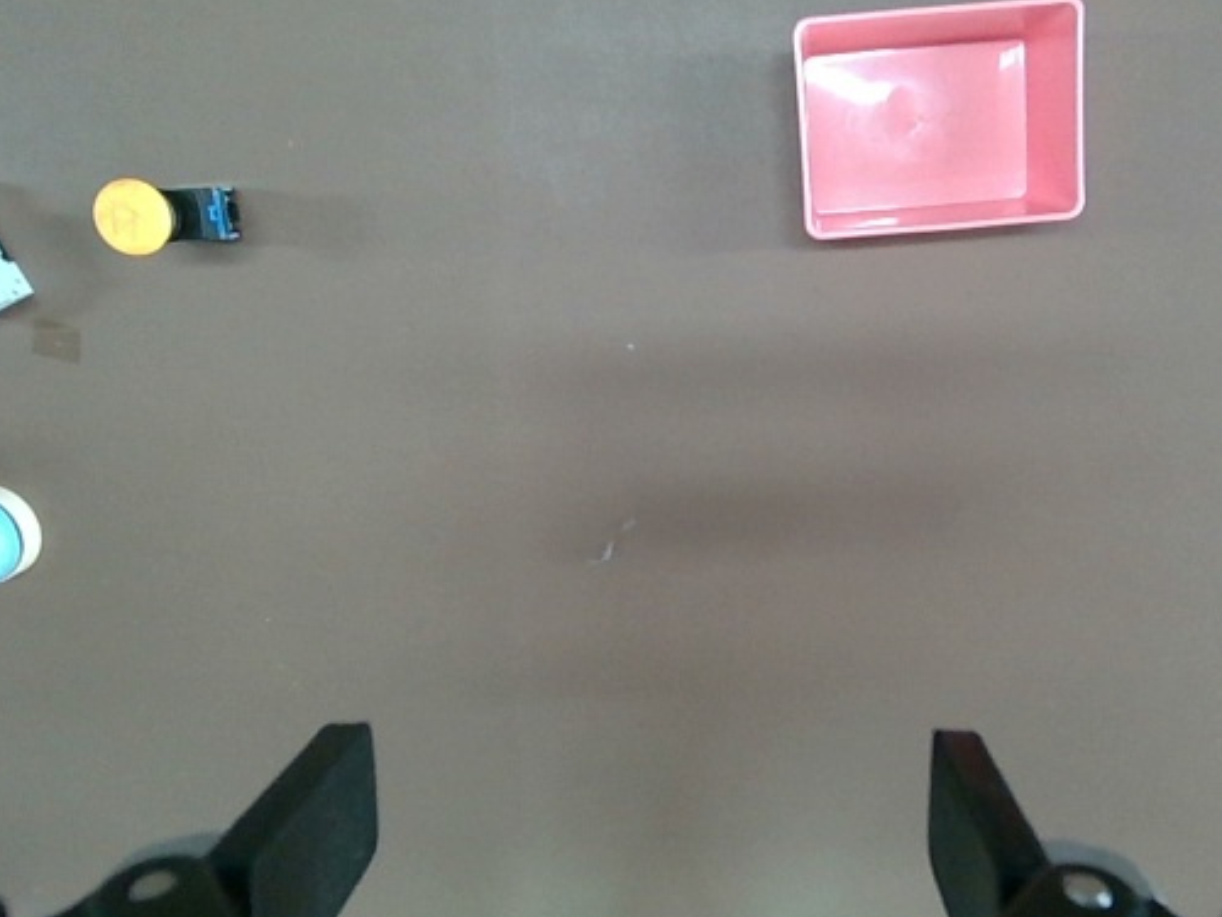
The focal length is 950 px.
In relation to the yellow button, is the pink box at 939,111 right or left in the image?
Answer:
right
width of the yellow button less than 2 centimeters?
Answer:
no
